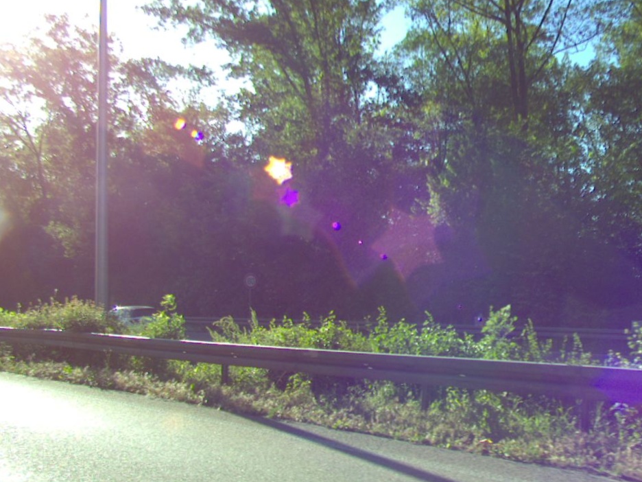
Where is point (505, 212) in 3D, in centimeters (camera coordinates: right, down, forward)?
(702, -107, 2531)

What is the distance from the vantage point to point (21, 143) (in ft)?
247

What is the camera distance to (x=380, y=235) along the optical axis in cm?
3710

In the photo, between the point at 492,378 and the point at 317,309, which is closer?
the point at 492,378

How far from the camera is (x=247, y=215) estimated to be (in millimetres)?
36926

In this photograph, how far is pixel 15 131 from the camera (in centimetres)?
7461

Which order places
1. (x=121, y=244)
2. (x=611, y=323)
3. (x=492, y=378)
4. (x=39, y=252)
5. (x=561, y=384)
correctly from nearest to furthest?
(x=561, y=384) < (x=492, y=378) < (x=611, y=323) < (x=121, y=244) < (x=39, y=252)

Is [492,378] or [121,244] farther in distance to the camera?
[121,244]

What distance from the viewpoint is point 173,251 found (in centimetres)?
4282

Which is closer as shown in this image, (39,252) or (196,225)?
(196,225)

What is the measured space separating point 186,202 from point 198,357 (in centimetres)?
3173

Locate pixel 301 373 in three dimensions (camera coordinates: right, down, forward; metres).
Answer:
(-0.23, 1.61, 8.65)

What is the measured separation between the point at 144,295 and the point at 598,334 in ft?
105

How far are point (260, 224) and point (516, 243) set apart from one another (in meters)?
15.6

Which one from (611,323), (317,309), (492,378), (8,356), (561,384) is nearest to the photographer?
(561,384)

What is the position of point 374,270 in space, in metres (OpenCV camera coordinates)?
(2.53, 1.31, 31.72)

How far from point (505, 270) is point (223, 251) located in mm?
15853

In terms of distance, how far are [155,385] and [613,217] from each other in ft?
75.4

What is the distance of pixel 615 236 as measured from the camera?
934 inches

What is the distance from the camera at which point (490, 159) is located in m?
26.5

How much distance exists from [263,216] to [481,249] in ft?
46.1

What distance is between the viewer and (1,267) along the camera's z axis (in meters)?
58.3

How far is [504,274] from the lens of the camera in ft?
86.4
